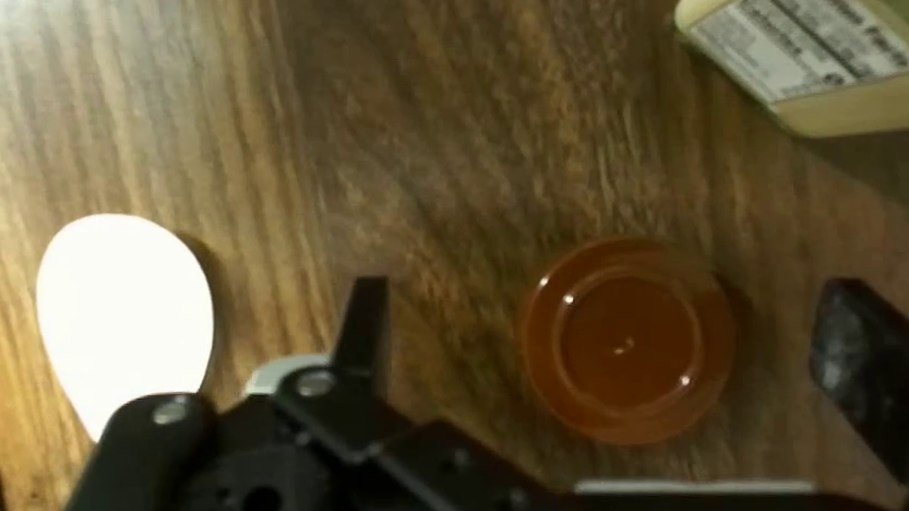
measured distance the brown lid @ (625, 332) to the white spoon @ (126, 321): 10.6 centimeters.
breadth of the brown lid: 4.4 centimeters.
the brown lid distance to camera: 16.6 centimeters.
